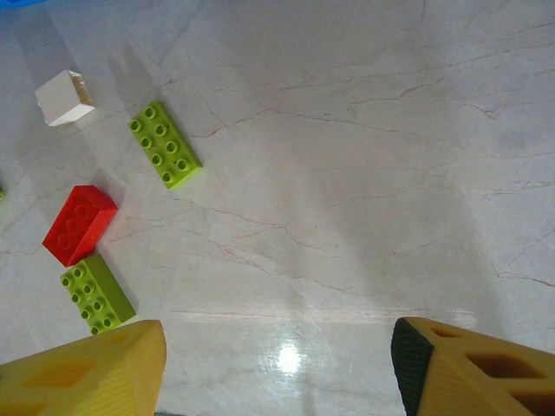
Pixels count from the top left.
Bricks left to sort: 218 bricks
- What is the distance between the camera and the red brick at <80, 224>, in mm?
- 275 mm
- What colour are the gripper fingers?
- Mustard yellow
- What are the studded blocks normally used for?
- They are toy bricks that click together for building things.
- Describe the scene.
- Several toy building bricks in green, red and white lie on the left side of a pale, veined, shiny surface. Two yellow gripper fingers reach in from the bottom corners, and a bit of something blue shows at the top left.
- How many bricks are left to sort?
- 218 bricks
